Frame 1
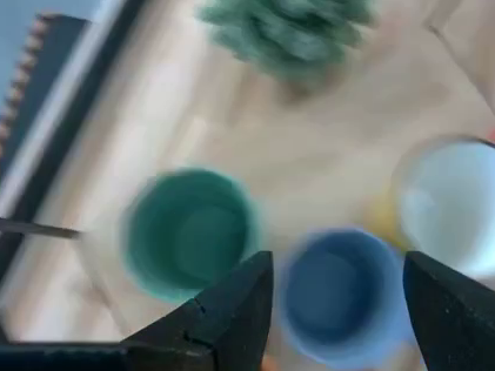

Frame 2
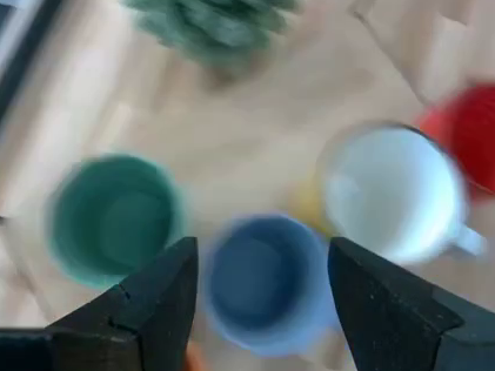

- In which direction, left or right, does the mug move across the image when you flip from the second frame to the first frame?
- Right
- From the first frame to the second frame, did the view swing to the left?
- No
